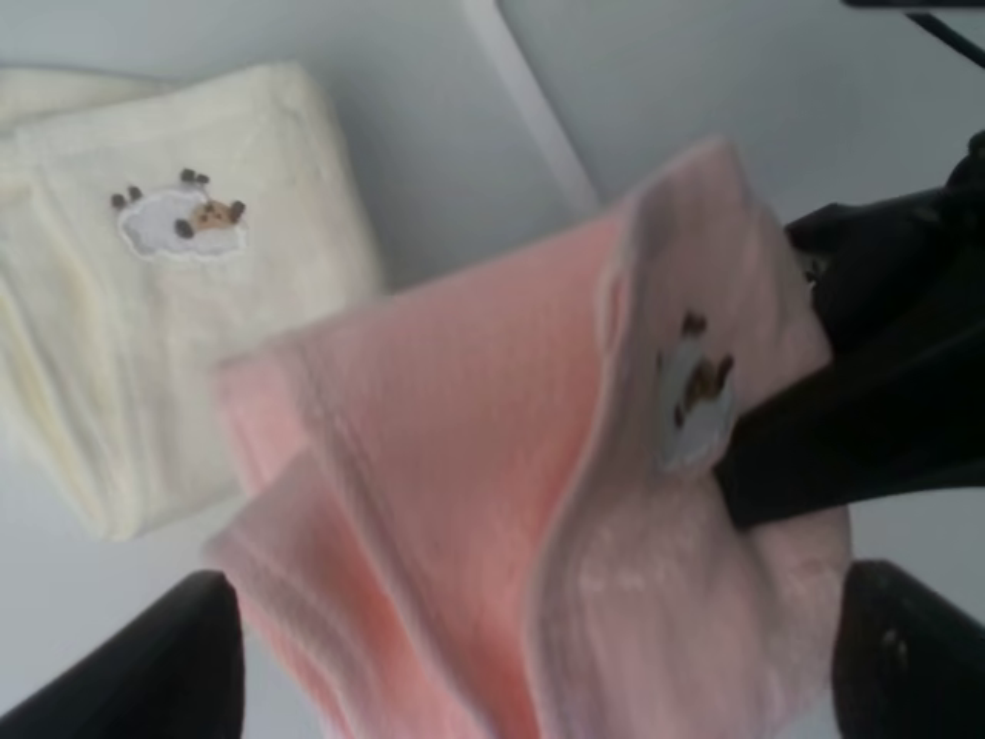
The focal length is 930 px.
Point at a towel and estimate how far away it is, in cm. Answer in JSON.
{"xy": [227, 224], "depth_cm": 27.4}
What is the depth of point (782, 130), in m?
0.45
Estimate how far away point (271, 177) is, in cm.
27.7
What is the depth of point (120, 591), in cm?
31.3
